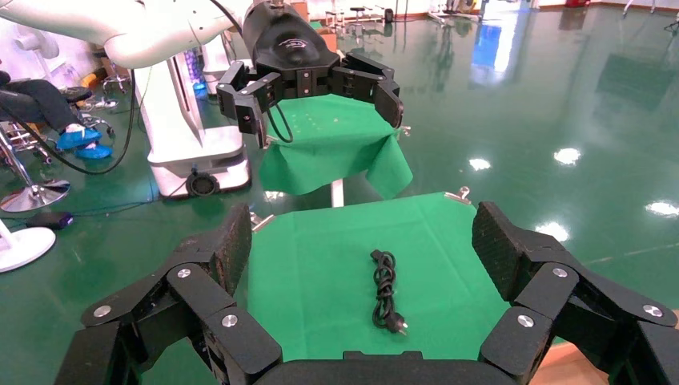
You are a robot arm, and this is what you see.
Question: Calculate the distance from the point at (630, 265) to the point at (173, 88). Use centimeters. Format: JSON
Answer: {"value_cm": 207}

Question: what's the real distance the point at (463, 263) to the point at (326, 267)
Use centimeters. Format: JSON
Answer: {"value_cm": 29}

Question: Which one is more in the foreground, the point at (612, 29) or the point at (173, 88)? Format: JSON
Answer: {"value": "point at (173, 88)"}

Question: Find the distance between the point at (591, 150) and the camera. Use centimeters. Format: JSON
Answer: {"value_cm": 202}

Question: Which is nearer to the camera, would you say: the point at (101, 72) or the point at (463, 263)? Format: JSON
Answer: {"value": "point at (463, 263)"}

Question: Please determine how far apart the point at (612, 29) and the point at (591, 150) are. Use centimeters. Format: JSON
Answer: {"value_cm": 335}

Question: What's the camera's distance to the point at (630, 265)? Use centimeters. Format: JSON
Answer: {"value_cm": 131}

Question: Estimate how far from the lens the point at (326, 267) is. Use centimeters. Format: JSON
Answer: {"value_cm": 74}

